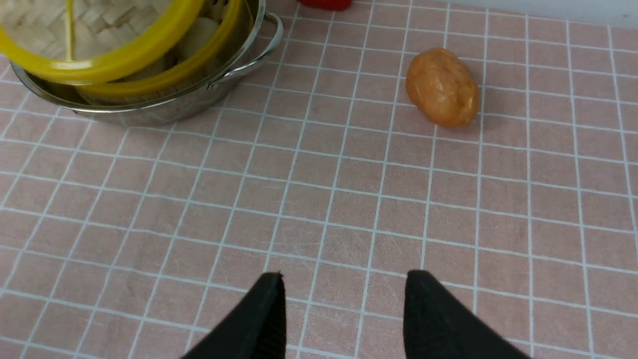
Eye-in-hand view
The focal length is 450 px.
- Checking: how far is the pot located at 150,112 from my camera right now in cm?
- approximately 45.2 cm
